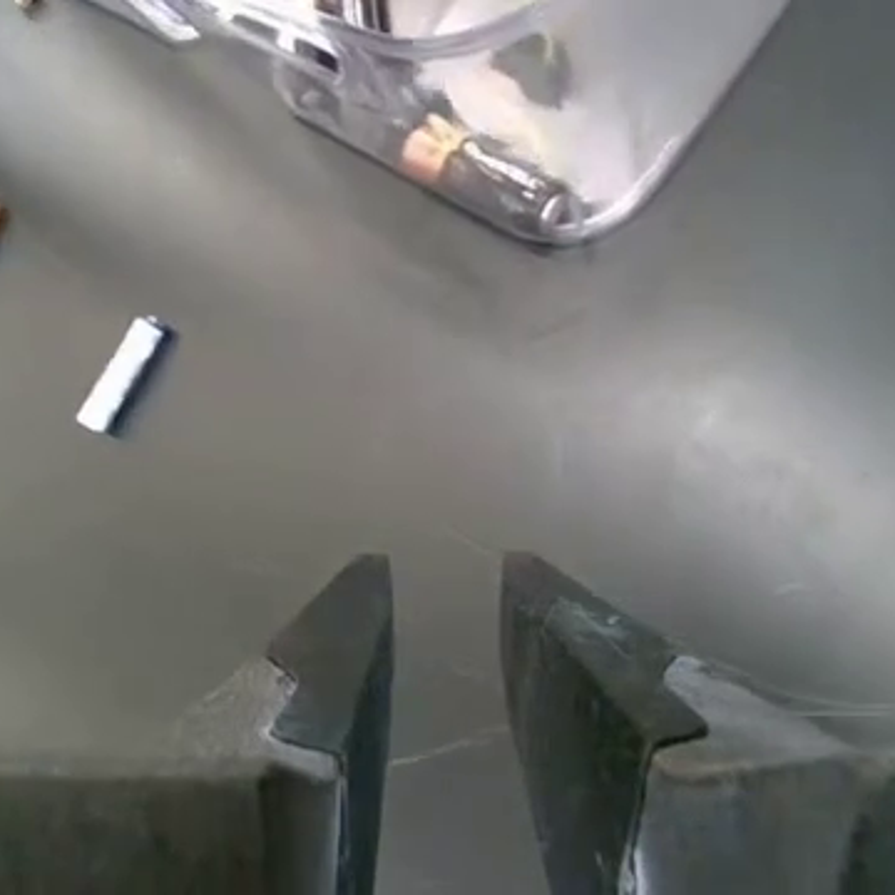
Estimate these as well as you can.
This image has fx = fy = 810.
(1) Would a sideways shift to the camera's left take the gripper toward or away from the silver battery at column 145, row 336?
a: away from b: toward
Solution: b: toward
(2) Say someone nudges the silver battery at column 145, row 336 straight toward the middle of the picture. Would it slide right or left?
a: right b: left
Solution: a: right
